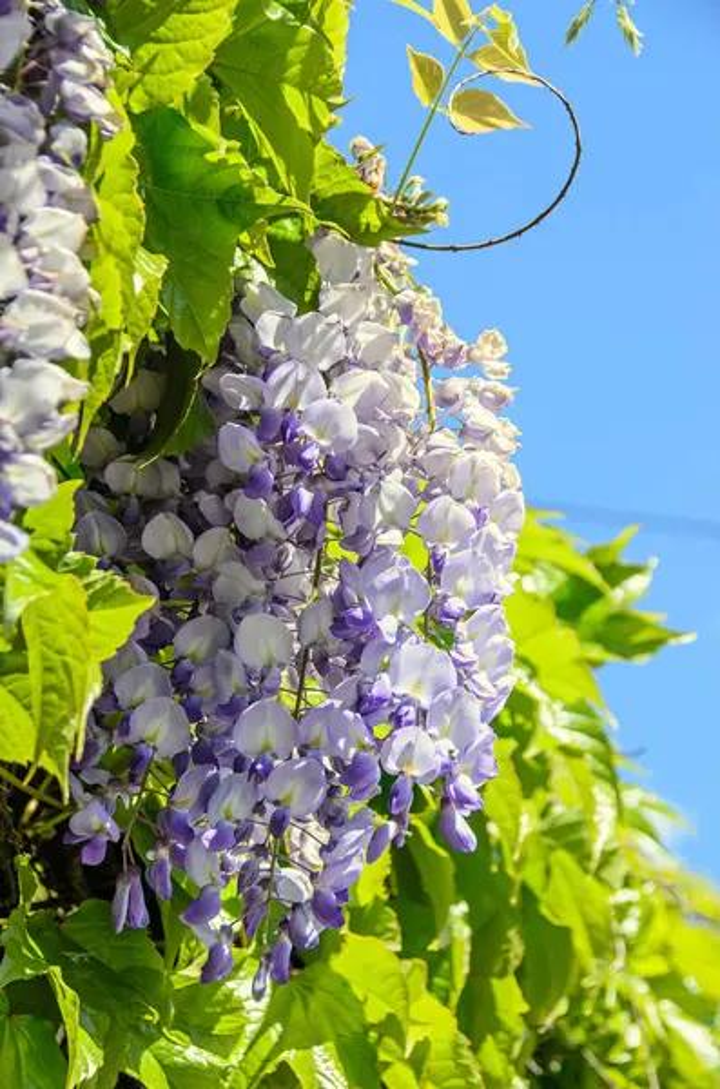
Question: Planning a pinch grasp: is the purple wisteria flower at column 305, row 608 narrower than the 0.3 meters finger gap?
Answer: yes

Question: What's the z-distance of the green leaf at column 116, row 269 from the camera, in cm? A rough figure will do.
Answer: The camera is 65 centimeters from the green leaf at column 116, row 269.

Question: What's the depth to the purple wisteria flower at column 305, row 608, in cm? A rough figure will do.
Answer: Its depth is about 75 centimeters.

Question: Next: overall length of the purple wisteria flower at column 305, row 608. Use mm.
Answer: My estimate is 256 millimeters.

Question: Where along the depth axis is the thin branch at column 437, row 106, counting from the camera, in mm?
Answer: Roughly 830 millimeters from the viewpoint.

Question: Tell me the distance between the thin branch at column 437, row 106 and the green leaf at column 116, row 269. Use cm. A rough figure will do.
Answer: Just about 23 centimeters.

